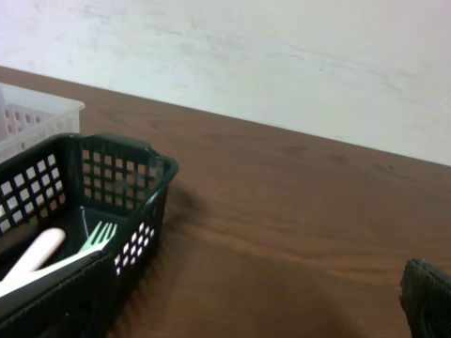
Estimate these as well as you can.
Question: Is the gap between the fingertips and the black container at pixel 101,178 smaller than 100 millimetres?
Answer: No.

